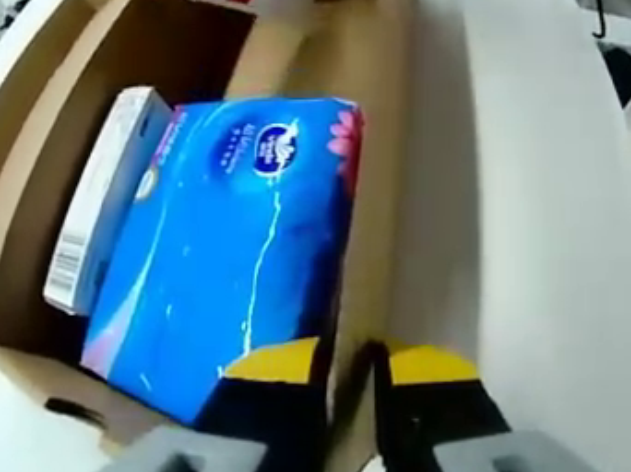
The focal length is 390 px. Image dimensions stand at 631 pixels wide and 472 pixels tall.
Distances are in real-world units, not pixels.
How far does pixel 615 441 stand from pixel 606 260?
0.084 meters

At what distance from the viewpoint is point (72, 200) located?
0.170m

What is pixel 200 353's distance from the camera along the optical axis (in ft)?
0.402

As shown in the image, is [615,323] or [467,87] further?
[467,87]

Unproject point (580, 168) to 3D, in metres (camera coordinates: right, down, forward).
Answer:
(0.129, -0.028, 0.156)

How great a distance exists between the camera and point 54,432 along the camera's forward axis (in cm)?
20.0

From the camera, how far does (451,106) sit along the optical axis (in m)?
0.192

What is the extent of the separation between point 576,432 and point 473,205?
116mm

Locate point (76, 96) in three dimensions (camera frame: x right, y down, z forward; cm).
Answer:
(-12.8, -6.7, 16.8)

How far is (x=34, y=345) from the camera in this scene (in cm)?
15.1

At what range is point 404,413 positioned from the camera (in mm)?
75

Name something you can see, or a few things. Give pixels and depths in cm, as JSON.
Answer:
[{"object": "slim white-and-blue carton", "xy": [102, 198], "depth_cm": 15.6}, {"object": "blue soft tissue pack", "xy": [222, 251], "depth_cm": 13.2}]

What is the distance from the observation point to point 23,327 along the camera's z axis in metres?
0.147

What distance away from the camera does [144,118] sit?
174 mm

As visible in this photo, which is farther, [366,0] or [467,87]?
[366,0]

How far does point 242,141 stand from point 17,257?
124mm

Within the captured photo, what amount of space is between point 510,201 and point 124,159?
181mm

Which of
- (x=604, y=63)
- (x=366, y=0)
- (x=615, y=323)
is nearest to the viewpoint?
(x=615, y=323)
